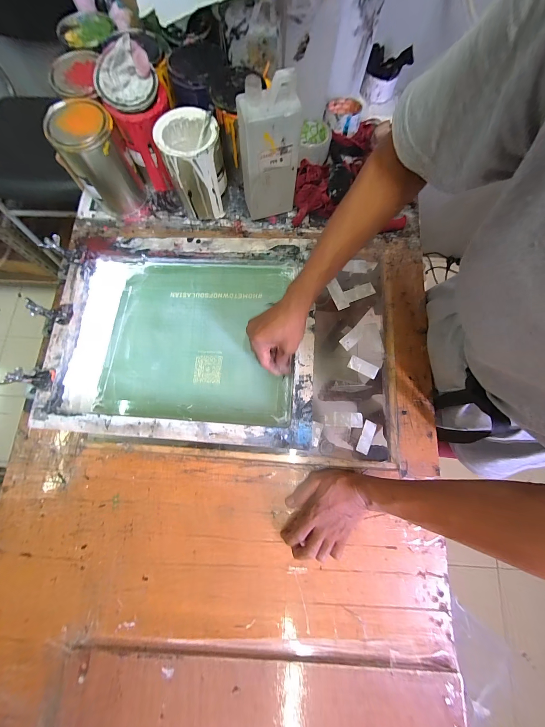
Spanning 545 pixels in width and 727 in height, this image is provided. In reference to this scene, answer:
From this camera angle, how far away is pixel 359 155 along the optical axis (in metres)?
0.60

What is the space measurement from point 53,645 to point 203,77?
94.5 centimetres

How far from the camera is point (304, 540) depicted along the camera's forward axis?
0.41 meters

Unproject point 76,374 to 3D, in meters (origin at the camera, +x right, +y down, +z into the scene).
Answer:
(-0.365, 0.020, 0.486)

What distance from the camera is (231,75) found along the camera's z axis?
1.503ft

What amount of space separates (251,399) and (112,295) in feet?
1.16

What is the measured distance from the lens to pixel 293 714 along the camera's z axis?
14.66 inches

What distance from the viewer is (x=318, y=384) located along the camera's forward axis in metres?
1.24

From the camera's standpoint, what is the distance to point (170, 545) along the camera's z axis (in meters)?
0.43

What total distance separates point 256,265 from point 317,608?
0.59 metres

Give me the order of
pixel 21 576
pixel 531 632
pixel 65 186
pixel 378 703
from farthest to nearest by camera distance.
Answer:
1. pixel 531 632
2. pixel 65 186
3. pixel 21 576
4. pixel 378 703

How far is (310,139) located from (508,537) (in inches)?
31.21

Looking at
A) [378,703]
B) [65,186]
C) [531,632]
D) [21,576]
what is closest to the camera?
[378,703]

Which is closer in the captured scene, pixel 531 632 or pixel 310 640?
pixel 310 640

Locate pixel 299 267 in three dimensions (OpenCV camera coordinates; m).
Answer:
(0.049, -0.174, 0.473)

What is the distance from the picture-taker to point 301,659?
1.278ft

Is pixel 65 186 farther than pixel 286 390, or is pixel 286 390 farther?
pixel 65 186

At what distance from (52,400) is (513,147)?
65.7cm

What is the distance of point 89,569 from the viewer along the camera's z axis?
1.370ft

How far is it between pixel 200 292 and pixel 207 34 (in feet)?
1.55

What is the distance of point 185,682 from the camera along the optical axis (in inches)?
14.94

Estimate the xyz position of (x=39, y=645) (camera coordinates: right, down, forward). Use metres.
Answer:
(-0.350, 0.423, 0.391)

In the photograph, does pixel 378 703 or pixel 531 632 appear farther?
pixel 531 632
